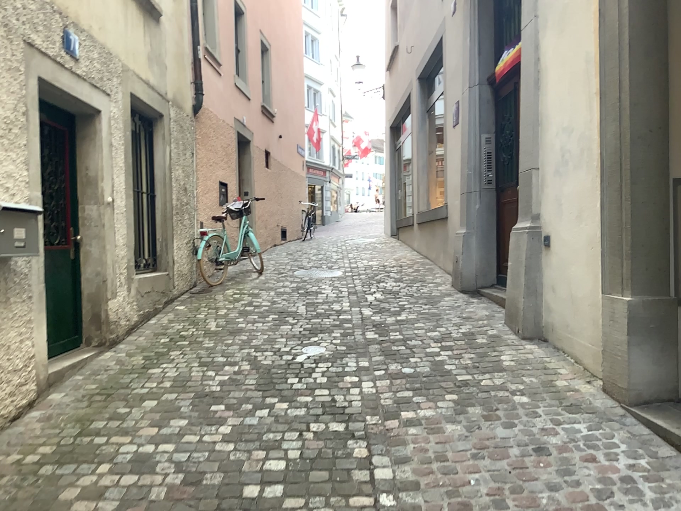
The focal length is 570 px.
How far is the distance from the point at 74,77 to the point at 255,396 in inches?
99.6

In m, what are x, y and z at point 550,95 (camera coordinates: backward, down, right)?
(-4.26, -1.20, 1.62)

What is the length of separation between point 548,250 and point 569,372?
105cm

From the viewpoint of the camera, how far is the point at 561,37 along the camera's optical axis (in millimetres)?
4059

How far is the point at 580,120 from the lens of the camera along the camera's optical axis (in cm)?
370

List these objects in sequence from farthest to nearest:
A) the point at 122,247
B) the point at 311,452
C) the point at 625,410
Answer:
the point at 122,247, the point at 625,410, the point at 311,452

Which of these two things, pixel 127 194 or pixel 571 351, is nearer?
pixel 571 351

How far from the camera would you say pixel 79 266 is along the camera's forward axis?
14.8 ft

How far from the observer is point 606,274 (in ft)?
10.7

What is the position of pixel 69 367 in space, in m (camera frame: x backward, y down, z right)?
(-3.98, 0.78, -1.87)

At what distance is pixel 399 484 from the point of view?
8.03 feet

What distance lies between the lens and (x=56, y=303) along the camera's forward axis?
4.08 metres

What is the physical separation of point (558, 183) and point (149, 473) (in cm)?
326

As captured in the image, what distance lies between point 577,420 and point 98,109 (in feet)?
13.2

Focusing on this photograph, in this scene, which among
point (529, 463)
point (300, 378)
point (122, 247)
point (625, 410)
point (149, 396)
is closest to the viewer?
point (529, 463)

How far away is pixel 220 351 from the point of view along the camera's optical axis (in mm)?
4422

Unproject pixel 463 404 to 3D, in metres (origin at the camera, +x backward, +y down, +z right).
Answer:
(-3.25, 0.85, 0.73)

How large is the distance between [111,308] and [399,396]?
2555 mm

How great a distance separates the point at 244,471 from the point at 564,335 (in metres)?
2.54

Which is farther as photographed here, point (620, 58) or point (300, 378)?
point (300, 378)

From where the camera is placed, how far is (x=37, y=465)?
2637mm

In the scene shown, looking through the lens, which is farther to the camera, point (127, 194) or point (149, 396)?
point (127, 194)

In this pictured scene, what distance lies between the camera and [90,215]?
4.52 m
